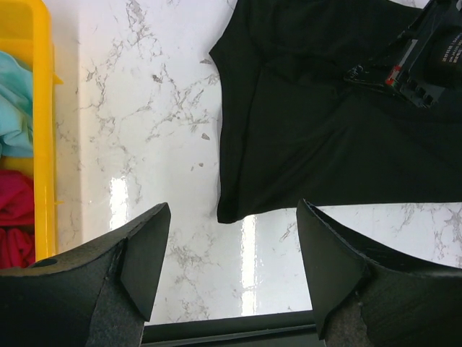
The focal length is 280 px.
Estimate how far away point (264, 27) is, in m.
0.36
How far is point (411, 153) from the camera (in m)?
0.41
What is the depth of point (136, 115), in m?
0.32
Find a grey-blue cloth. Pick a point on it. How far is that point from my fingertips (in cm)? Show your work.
Where the fingertips would meet: at (231, 210), depth ≈ 14.9 cm
Grey-blue cloth: at (16, 136), depth ≈ 25.9 cm
Forward = object depth - fingertip depth = 25.9 - 14.9 = 11.0 cm
Right of the fingertips ≈ -20.0 cm
Down from the fingertips ≈ -5.3 cm
Straight-line distance = sqrt(forward^2 + right^2 + down^2) = sqrt(11.0^2 + (-20.0)^2 + (-5.3)^2) = 23.4 cm
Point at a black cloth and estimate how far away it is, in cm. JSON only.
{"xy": [323, 140], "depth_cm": 37.3}
